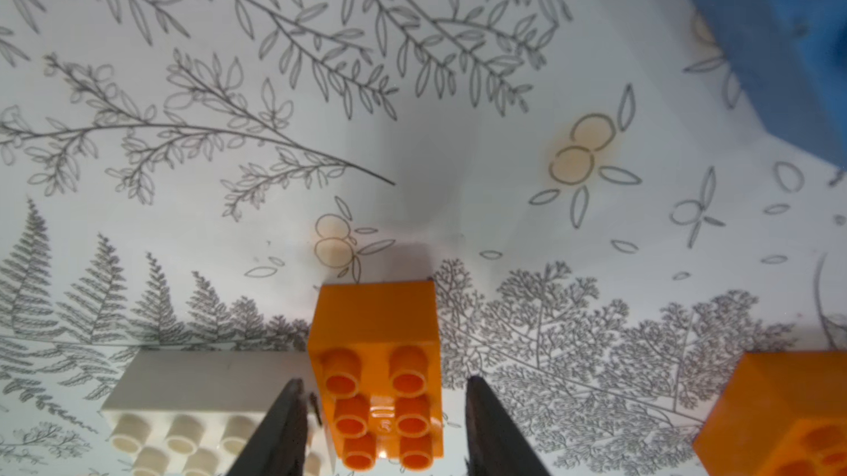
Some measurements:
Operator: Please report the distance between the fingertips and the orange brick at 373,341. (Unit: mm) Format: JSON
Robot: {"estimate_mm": 18}
